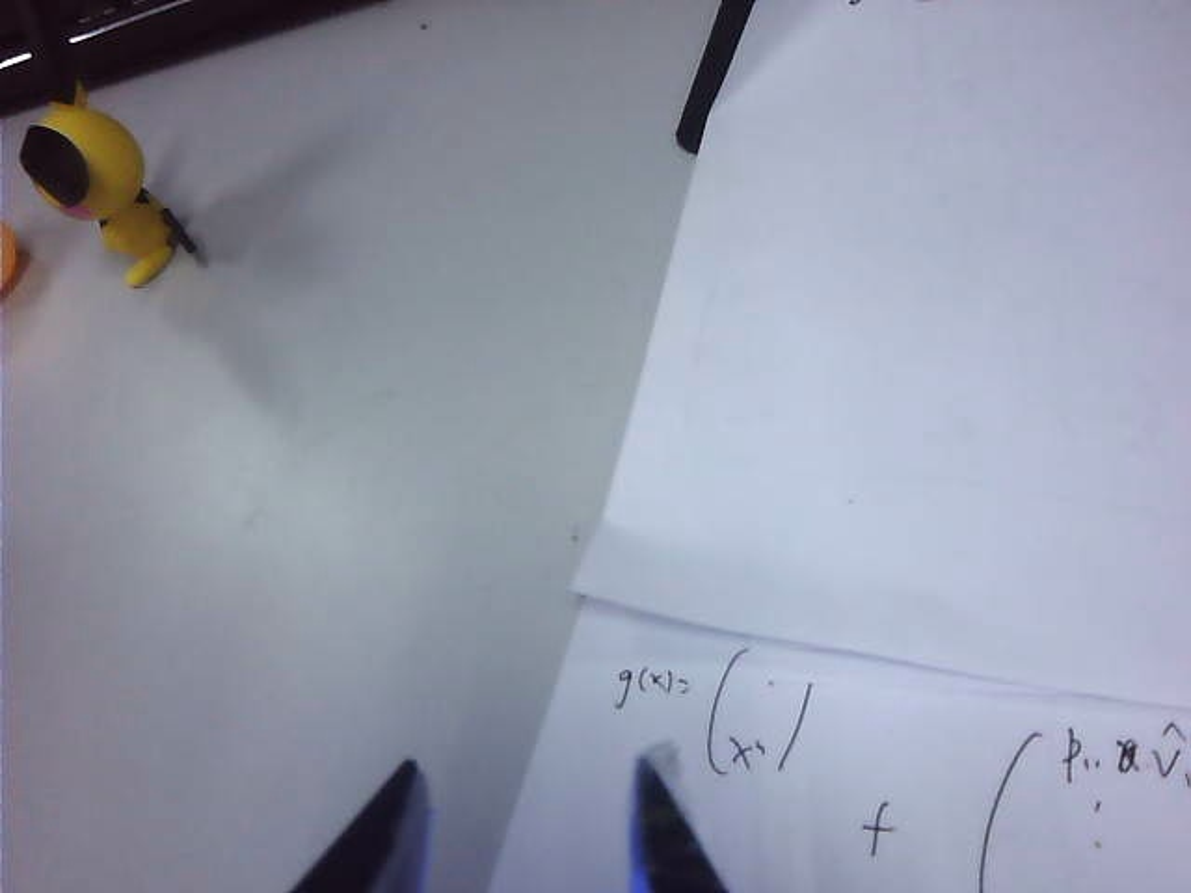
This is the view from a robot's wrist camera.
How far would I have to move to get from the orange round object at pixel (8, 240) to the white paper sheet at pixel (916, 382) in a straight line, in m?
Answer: about 0.28 metres
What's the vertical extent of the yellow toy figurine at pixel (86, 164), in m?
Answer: about 0.05 metres
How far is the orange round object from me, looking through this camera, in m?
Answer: about 0.28 metres
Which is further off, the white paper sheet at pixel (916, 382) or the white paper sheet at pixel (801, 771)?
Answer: the white paper sheet at pixel (916, 382)
